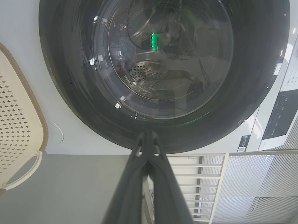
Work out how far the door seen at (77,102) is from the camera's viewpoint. 33.8 centimetres
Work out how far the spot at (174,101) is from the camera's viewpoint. 36.6 centimetres
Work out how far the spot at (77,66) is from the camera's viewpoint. 30.5 centimetres
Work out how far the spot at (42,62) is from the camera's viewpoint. 34.3 centimetres
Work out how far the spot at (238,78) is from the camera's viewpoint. 30.0 centimetres
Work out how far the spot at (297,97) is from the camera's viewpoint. 34.8 centimetres
